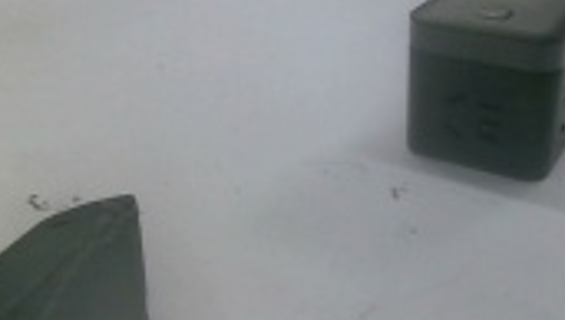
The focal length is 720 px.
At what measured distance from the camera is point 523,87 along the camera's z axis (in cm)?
24.4

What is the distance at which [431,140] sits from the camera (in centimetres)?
27.6

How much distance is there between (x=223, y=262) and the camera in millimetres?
235

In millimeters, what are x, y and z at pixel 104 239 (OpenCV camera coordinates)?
(-18, 8, 75)

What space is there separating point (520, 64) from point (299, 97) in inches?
4.81

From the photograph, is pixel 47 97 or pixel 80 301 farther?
pixel 47 97

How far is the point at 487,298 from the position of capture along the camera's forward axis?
208 millimetres

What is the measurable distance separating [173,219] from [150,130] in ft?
0.24

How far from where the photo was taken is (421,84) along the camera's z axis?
10.56 inches

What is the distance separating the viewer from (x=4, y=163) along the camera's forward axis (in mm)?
302

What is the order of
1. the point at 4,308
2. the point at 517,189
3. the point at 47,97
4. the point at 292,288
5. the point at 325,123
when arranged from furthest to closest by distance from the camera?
the point at 47,97
the point at 325,123
the point at 517,189
the point at 292,288
the point at 4,308

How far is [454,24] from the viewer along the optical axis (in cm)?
25.1

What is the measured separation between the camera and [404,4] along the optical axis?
0.44 meters

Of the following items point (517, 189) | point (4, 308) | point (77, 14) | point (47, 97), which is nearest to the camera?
point (4, 308)

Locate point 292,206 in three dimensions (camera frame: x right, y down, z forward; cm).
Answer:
(0.4, 1.7, 25.9)

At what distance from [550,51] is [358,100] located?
0.360 ft

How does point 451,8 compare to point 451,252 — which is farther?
point 451,8

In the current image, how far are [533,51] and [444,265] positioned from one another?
8.0 cm

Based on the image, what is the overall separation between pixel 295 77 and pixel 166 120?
7.0 cm

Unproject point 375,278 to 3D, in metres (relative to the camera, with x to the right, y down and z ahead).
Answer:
(0.029, 0.037, 0.220)

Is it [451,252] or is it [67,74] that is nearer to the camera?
[451,252]

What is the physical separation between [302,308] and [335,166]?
0.08m

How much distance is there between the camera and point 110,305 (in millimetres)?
77
